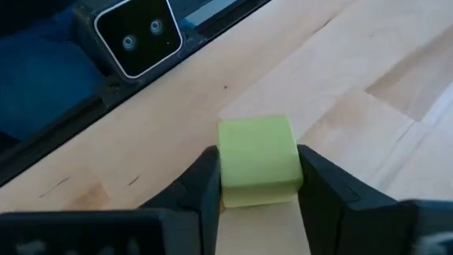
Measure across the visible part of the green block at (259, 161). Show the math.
Actual size ≈ 3.5 cm
Edge pixels: (255, 118), (263, 204)
Apparent size = √((263 − 255)² + (204 − 118)²) = 86 px
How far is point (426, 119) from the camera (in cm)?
12.9
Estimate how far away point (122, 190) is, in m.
0.126
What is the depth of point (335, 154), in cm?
12.4
